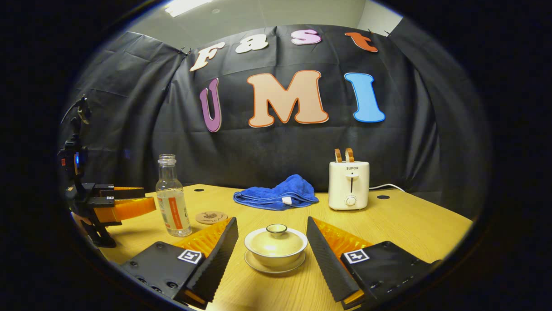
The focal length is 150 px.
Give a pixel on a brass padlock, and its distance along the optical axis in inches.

I can't answer that: there isn't a brass padlock in the photo.

Give a pixel on a white toaster, and its distance along the optical axis in inches.

column 348, row 185, 16 inches

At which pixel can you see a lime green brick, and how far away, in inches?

This image doesn't seem to have a lime green brick in it.

Point to a blue cloth, then give the depth in inches.

column 277, row 196, 21 inches

Locate the bottle with one point.

column 173, row 203

Depth to point column 393, row 213, please.

12 inches.

